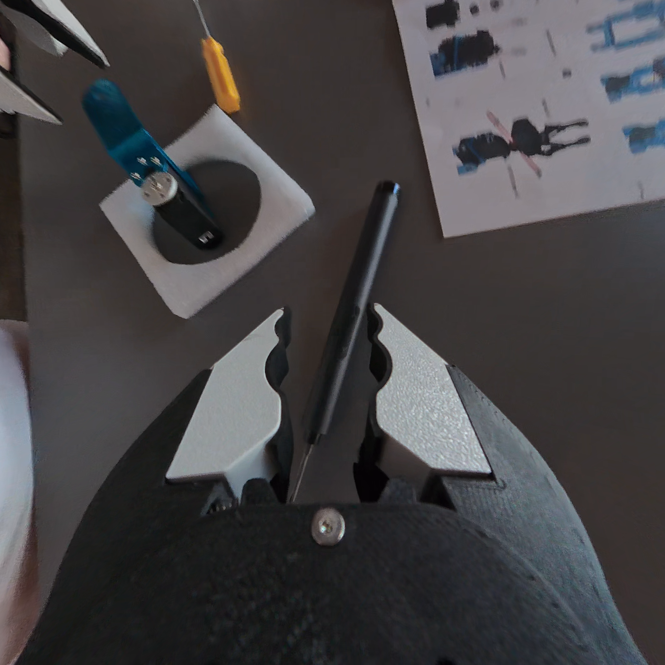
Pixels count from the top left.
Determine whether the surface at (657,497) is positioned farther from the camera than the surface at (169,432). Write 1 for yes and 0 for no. 1
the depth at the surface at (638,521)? roughly 12.7 centimeters
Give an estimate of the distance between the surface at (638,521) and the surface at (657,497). roughly 1.4 centimeters
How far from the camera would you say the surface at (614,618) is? roughly 4.3 centimeters
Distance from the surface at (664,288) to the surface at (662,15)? roughly 18.4 centimeters
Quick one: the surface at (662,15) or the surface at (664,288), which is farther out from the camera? the surface at (662,15)
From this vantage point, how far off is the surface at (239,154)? roughly 21.1 centimeters
